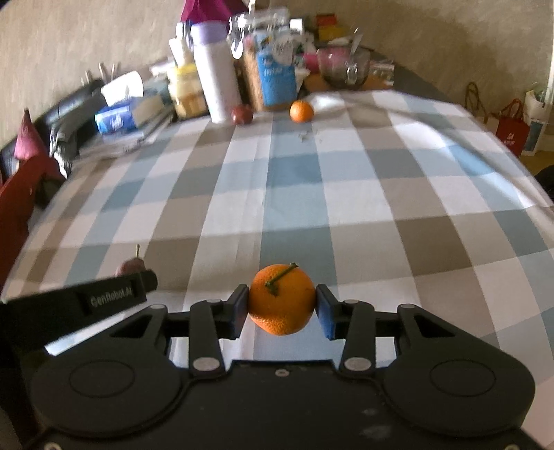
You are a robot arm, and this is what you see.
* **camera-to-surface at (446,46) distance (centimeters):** 106.9
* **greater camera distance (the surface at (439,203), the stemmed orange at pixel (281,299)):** surface at (439,203)
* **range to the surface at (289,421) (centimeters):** 3.9
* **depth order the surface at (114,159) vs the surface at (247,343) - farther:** surface at (114,159)
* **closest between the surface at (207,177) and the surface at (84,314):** surface at (84,314)
